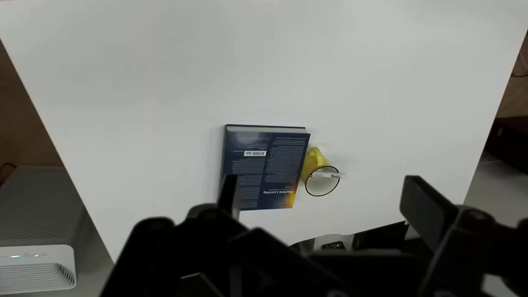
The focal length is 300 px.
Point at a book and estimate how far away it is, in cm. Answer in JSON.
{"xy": [265, 149], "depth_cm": 73.9}
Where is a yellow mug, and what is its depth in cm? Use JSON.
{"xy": [319, 185], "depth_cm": 83.3}
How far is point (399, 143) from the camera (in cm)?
90.0
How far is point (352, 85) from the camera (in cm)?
75.7
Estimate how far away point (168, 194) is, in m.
0.78
